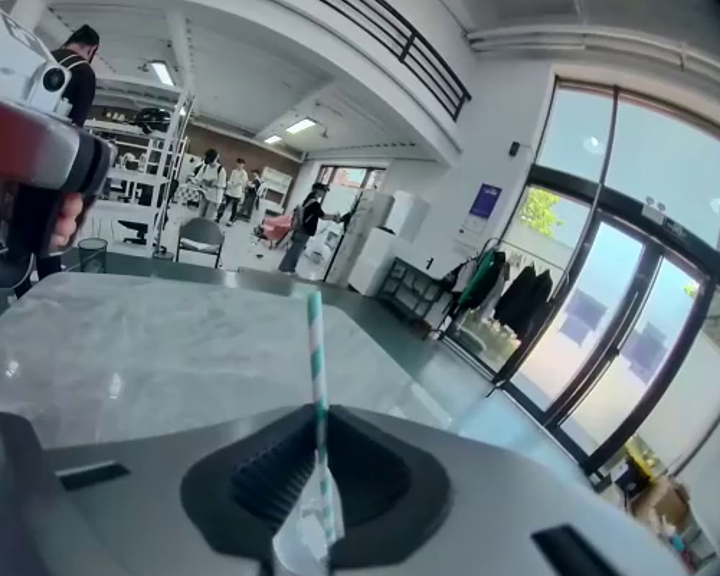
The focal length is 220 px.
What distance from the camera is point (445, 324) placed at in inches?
113.53

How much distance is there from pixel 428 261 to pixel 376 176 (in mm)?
2416

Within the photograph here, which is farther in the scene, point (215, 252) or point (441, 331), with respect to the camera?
point (441, 331)

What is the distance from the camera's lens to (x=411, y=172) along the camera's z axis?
3.410 meters

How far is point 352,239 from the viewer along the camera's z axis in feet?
11.806

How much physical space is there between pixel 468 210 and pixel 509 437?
8.327 ft

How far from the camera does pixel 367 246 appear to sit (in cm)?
341.3

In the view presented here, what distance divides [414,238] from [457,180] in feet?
3.376

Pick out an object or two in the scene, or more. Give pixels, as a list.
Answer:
- striped straw [318,344]

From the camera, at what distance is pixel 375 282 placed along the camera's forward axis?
3346mm

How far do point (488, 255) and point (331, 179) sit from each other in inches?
177.88

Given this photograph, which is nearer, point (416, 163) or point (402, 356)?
point (402, 356)

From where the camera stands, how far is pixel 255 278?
7.289ft

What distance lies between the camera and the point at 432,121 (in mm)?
2410

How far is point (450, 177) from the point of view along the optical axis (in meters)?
2.902

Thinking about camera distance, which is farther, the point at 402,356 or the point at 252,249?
the point at 252,249

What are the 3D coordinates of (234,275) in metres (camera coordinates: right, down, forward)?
(-1.313, -0.139, 2.037)

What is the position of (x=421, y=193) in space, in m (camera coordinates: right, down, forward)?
(0.968, -1.450, 3.237)
